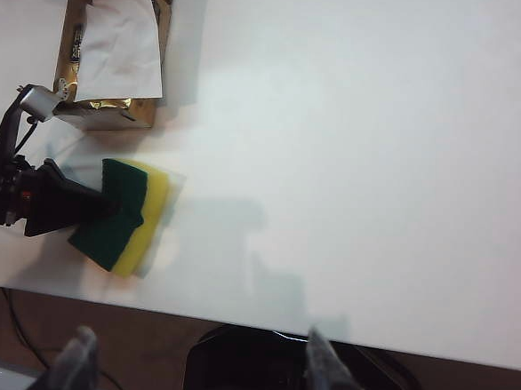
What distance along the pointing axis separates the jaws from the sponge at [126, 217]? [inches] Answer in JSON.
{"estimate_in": 9.5}
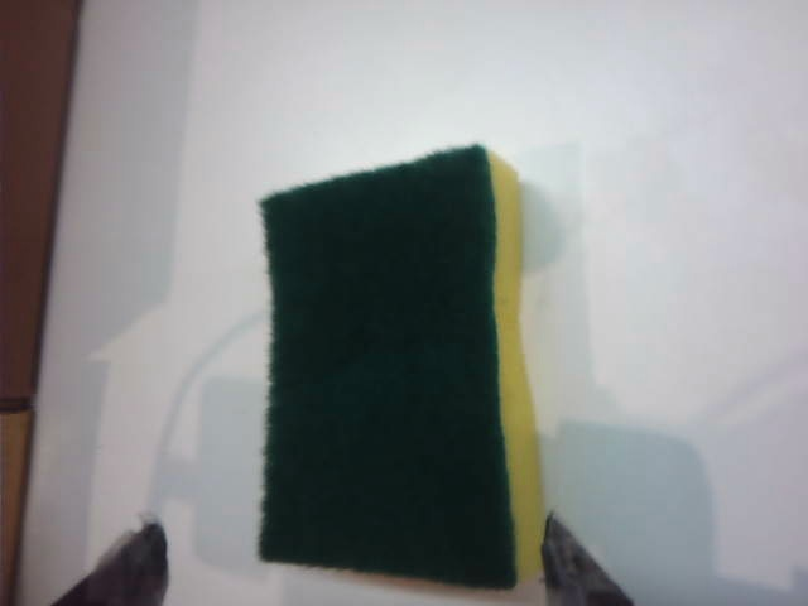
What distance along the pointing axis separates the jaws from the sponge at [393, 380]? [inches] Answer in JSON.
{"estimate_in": 2.1}
